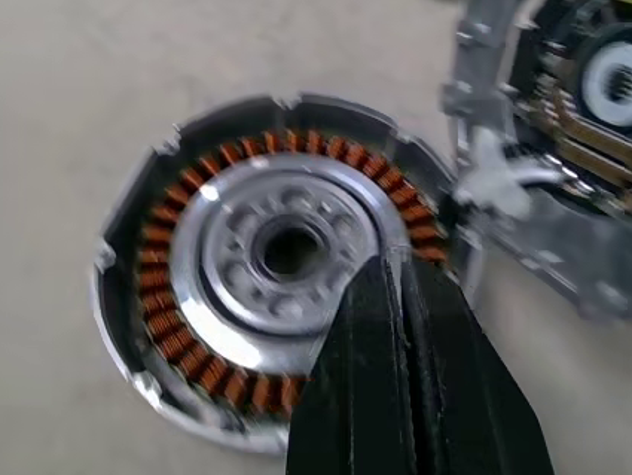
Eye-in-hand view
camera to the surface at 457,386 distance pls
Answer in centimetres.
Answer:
6.9
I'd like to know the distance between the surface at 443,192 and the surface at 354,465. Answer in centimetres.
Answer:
10.6
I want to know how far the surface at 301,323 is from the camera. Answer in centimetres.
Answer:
13.9
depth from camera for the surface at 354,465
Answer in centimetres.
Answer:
6.2
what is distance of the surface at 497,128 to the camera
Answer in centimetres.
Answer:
14.0
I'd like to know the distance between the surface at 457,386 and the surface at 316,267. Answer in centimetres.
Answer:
8.2
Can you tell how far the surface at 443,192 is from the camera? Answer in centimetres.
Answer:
15.7
